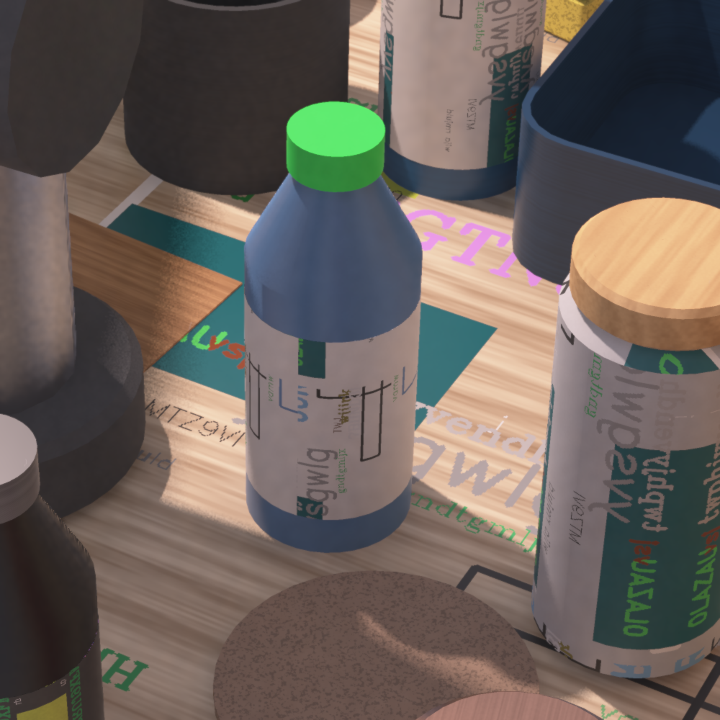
The depth of the bottle seen at (331,340) is 79 cm.
In reality, the bottle seen at (331,340) is 6 cm wide.
In this image, the depth of the jar seen at (634,445) is roughly 73 cm.
